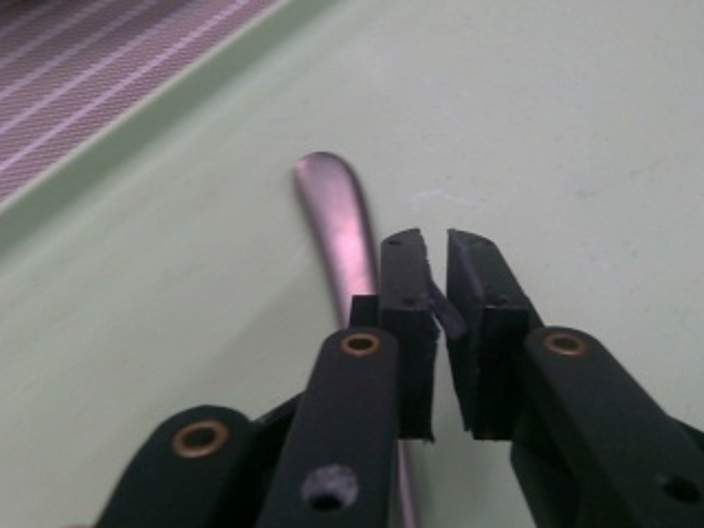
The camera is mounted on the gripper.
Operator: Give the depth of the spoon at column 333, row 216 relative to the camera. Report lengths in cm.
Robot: 14 centimetres from the camera.
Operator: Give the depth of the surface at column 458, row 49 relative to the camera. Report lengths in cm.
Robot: It's about 17 centimetres away.
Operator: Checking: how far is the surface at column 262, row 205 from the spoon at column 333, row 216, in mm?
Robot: About 21 millimetres, straight-line.
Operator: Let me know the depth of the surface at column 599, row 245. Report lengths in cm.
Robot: The depth is 14 centimetres.
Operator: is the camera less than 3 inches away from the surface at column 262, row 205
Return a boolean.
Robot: False
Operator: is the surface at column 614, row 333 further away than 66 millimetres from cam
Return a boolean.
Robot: True
